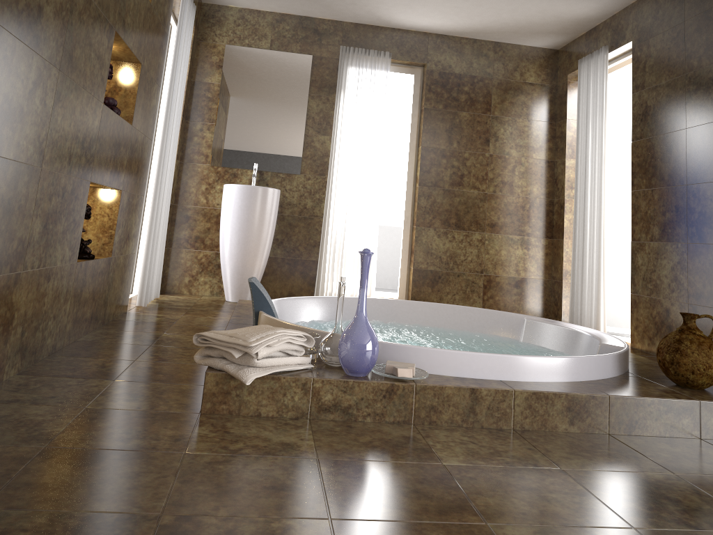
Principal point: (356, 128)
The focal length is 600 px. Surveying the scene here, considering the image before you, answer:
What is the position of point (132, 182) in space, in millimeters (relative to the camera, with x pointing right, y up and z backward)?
(-1297, -312, -3487)

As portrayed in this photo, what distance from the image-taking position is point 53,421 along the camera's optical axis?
1659 mm

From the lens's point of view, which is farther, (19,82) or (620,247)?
(620,247)

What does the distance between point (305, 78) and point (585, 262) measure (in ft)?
9.12

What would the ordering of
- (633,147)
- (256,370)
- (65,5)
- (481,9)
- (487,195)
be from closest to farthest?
(256,370), (65,5), (633,147), (481,9), (487,195)

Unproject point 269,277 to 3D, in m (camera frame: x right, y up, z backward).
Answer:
(-0.73, -1.24, -5.03)

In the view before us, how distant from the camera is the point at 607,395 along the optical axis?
6.65 feet

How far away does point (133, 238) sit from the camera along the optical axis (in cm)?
366

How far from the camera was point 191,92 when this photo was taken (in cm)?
519

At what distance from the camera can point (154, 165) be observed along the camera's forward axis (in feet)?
15.8

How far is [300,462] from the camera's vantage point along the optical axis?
1.51 metres

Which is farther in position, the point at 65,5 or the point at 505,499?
the point at 65,5

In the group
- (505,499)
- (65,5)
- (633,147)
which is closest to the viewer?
(505,499)

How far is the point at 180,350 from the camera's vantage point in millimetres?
2720

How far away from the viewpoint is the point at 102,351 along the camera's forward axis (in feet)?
8.42

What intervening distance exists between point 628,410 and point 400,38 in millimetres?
3968

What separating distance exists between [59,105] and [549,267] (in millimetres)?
4432

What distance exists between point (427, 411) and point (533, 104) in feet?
13.5

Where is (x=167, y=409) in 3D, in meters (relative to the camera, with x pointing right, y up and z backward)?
(-0.58, -0.86, -1.85)

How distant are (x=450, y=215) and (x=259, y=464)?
13.1 feet

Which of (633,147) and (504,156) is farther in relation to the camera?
(504,156)

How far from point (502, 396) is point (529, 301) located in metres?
3.54

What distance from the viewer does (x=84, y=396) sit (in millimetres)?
1915
